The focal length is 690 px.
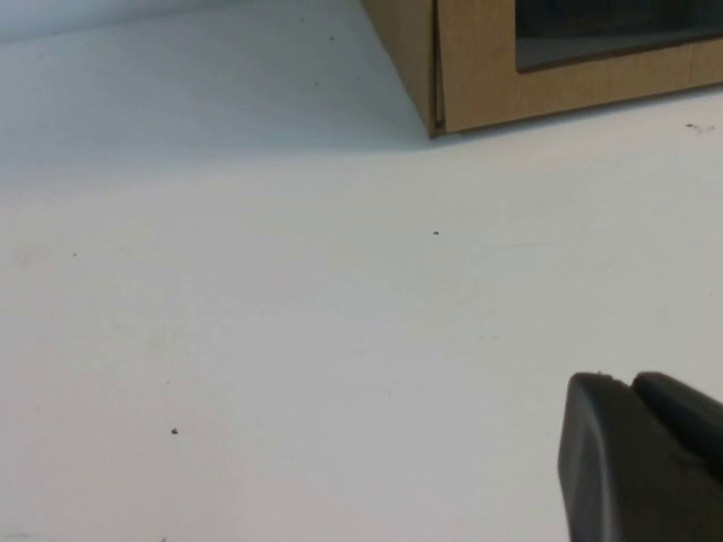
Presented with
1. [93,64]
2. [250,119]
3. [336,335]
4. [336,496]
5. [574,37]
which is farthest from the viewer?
[93,64]

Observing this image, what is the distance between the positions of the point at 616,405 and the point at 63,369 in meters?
0.308

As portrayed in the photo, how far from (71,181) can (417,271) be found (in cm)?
26.9

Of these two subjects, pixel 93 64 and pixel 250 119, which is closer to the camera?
pixel 250 119

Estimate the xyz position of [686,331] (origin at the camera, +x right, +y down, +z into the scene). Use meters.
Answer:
(0.146, 0.024, 0.314)

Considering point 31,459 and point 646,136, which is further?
point 646,136

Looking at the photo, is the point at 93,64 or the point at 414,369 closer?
the point at 414,369

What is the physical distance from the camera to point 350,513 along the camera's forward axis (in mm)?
268

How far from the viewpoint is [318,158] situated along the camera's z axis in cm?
46.9

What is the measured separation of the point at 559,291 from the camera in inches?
13.53

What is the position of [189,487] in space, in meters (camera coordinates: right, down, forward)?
(-0.072, 0.087, 0.286)

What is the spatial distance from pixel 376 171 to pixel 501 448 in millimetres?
222

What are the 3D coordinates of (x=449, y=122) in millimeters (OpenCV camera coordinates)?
(56, -102, 452)

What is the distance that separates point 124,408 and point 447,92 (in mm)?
270

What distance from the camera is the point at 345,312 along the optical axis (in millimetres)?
351

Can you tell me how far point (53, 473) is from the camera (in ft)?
0.983

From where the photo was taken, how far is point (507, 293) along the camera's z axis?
347mm

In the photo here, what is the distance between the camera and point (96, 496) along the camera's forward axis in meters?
0.288

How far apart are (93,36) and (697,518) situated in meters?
0.749

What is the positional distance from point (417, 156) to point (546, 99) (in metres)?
0.091

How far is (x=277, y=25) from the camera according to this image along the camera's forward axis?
2.172 feet

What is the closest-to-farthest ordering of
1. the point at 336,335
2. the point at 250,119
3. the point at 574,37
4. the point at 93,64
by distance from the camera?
the point at 336,335, the point at 574,37, the point at 250,119, the point at 93,64

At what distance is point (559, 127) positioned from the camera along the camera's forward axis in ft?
1.510
